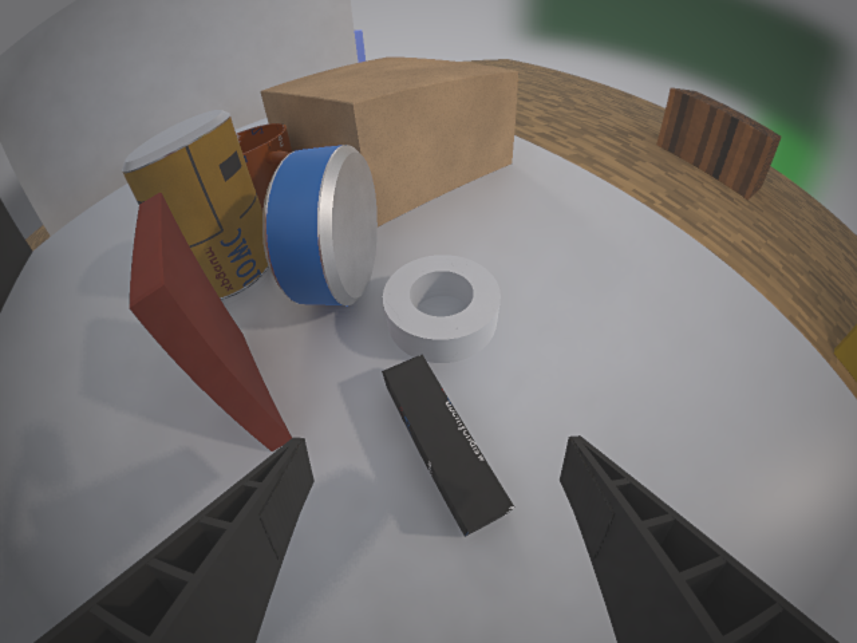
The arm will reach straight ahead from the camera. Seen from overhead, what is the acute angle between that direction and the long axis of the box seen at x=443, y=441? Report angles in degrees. 23°
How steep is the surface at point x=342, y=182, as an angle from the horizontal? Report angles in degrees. 88°
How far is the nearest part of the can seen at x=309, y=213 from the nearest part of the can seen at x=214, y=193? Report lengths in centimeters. 4.1 cm
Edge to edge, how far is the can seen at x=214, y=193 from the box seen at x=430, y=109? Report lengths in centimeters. 6.2 cm
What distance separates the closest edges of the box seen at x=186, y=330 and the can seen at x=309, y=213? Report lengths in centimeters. 3.0 cm
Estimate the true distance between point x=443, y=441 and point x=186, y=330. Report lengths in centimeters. 9.6 cm
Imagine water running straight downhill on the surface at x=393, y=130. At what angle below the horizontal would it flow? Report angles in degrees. 90°
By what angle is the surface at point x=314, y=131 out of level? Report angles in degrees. 90°
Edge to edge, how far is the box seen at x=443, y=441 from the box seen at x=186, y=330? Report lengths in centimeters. 5.0 cm
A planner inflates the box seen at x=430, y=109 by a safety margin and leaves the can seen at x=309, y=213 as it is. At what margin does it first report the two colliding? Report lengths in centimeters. 1.3 cm
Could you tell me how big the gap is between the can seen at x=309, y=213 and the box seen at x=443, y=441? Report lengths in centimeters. 4.1 cm
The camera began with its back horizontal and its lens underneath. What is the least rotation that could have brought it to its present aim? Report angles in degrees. 40°
